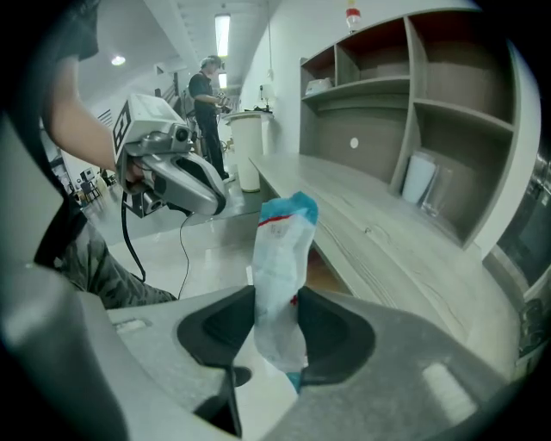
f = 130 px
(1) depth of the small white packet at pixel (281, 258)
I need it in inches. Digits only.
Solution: 3.4
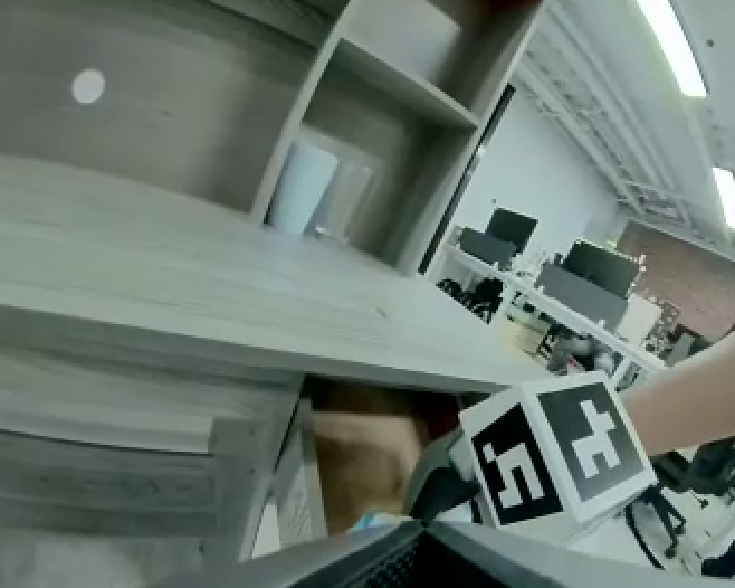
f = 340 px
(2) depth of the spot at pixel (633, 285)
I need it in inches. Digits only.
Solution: 76.7
